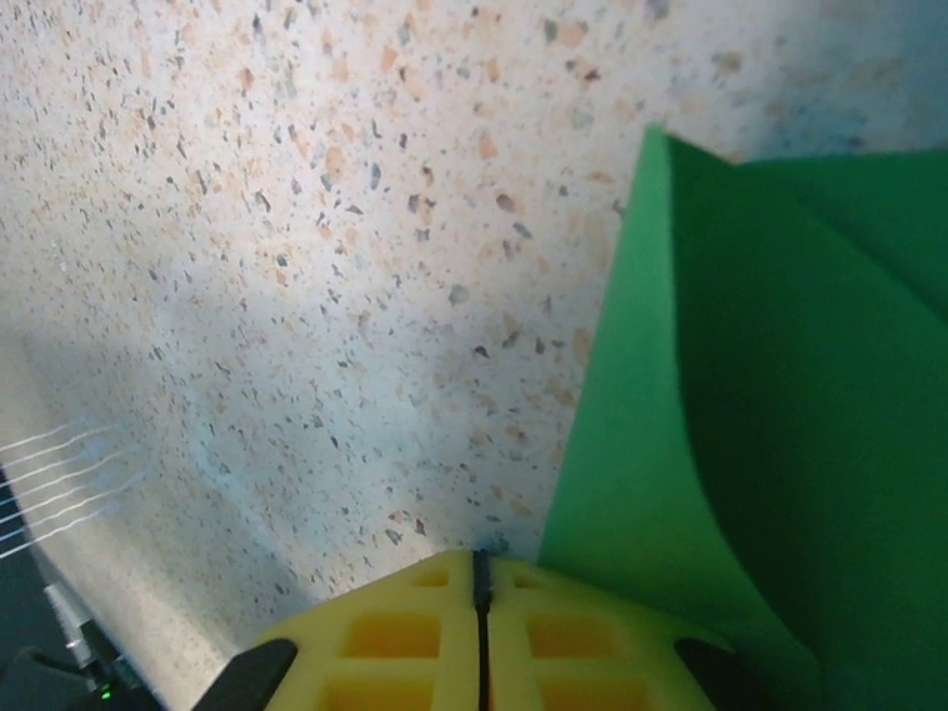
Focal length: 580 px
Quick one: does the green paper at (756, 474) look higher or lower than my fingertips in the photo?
In the photo, the green paper at (756, 474) appears higher than the fingertips.
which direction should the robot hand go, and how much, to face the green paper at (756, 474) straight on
2.6 centimeters to the right and 3.7 centimeters up, then it's aligned.
